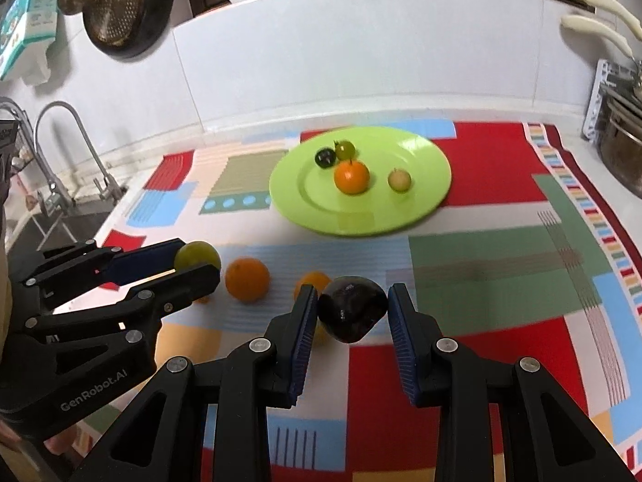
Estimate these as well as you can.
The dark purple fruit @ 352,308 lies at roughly 10.7 cm from the camera.
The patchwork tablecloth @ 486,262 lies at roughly 23.9 cm from the camera.
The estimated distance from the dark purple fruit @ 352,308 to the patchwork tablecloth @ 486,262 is 18.1 cm.
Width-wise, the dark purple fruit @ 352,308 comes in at 2.8 cm.
